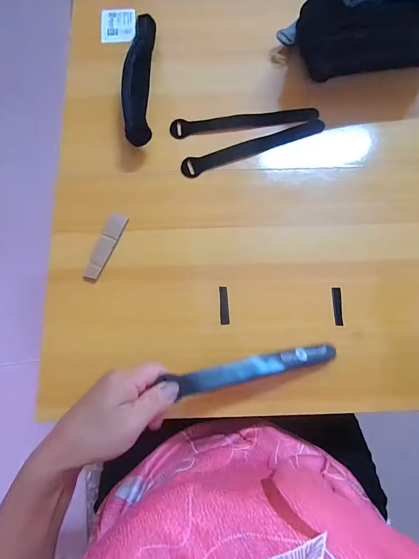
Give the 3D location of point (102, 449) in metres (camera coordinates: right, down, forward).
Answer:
(-0.084, 0.134, 0.240)

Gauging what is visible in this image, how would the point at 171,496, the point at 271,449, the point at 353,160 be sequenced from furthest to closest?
the point at 353,160
the point at 271,449
the point at 171,496

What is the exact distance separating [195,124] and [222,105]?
0.163 ft

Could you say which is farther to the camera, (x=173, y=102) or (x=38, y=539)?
(x=173, y=102)

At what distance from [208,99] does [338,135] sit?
184mm

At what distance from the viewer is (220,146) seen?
40.5 cm

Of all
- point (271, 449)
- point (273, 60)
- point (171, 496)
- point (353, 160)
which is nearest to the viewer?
point (171, 496)

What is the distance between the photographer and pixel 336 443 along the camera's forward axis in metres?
0.422

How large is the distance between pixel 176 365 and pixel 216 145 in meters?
0.305

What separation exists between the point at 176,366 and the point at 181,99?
36.8 centimetres

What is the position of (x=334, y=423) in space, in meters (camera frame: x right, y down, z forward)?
(0.177, 0.203, 0.431)

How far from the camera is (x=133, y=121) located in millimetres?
374

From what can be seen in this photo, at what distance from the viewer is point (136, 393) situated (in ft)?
0.879

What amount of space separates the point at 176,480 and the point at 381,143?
454 millimetres

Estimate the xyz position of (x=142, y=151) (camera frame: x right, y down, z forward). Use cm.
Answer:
(-8.8, -16.8, 39.9)

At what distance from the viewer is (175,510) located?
0.691 feet

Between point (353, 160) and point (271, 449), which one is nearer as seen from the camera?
point (271, 449)

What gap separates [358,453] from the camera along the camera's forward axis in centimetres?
42.5

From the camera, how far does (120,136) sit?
39.9cm

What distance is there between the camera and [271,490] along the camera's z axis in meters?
0.217

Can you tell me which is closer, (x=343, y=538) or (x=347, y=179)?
(x=343, y=538)

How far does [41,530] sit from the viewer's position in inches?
9.47

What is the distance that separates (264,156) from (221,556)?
0.403m
